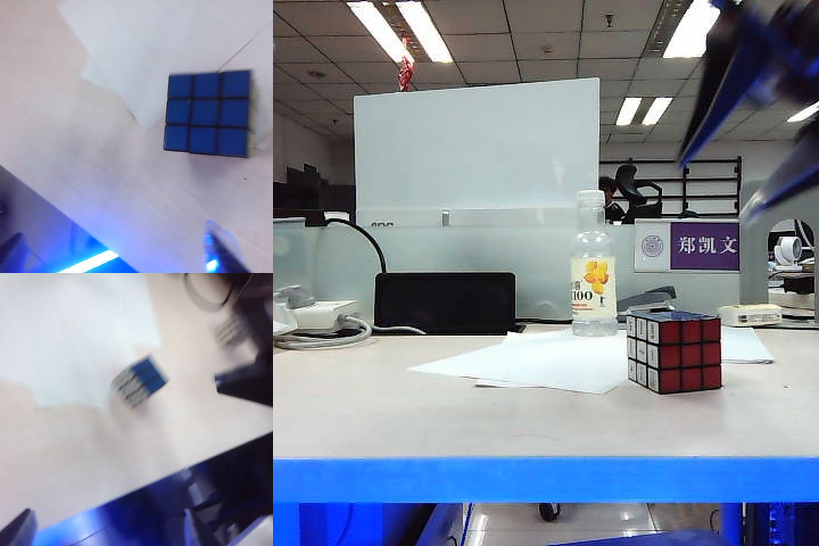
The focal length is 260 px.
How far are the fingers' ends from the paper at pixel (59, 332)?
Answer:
39 cm.
